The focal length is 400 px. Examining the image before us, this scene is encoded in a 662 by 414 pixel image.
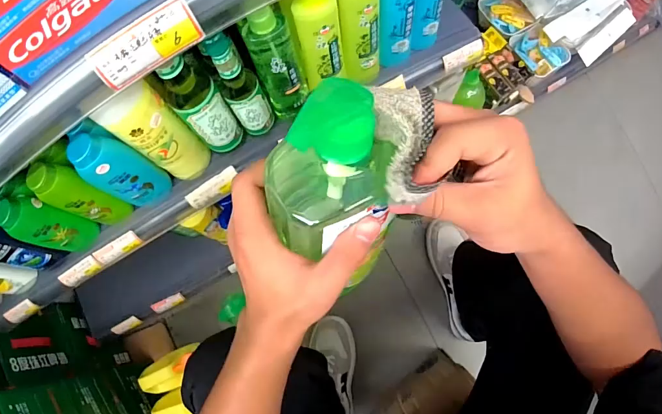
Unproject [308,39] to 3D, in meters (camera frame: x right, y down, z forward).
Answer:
(-0.018, -0.159, 0.354)

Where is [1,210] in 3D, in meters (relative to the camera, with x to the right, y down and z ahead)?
(-0.337, 0.002, 0.305)

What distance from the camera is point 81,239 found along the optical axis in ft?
1.45

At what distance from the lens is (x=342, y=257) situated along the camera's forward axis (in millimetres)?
250

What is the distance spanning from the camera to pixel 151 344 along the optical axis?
0.85 meters

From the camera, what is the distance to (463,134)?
218 mm

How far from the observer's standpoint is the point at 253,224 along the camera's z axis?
0.853ft

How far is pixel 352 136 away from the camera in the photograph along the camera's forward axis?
214mm

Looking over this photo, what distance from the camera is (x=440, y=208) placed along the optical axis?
0.23 metres

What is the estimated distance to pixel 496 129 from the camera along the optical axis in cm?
21.8

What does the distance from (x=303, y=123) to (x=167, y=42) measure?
0.12 metres

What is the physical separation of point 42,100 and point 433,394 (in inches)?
27.04

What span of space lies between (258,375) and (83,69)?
0.860 ft

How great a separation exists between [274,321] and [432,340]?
638 mm

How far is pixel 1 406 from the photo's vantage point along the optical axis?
35.8cm

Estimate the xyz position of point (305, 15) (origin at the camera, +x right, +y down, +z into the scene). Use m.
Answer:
(-0.020, -0.173, 0.330)
